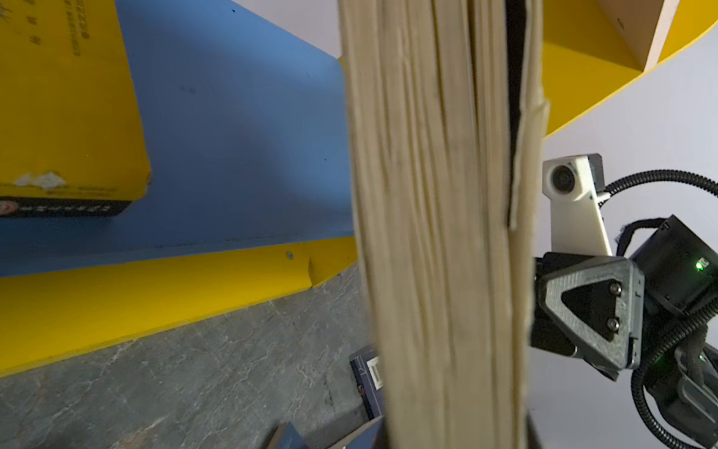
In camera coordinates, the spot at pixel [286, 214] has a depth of 29 centimeters.
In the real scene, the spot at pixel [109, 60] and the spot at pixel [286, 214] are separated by 12 centimeters, point to point.
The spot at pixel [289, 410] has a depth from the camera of 41 centimeters.
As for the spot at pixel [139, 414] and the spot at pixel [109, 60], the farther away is the spot at pixel [139, 414].
